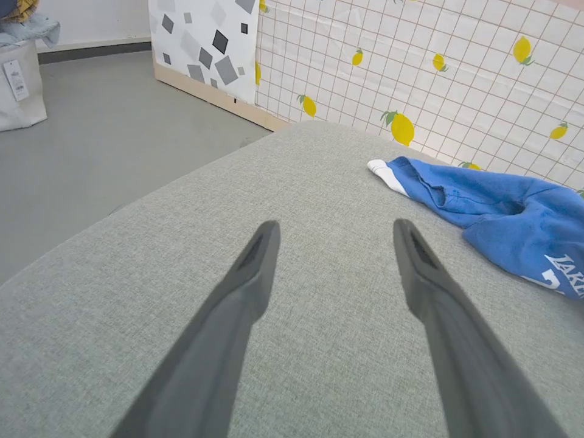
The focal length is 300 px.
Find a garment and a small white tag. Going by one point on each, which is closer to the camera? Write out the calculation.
Garment: at (533, 227), depth ≈ 24.7 cm
Small white tag: at (13, 73), depth ≈ 78.9 cm
Depths: 24.7 < 78.9
Closer to the camera: garment
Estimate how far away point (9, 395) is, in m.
0.15
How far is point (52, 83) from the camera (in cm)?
115.0
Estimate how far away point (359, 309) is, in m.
0.21
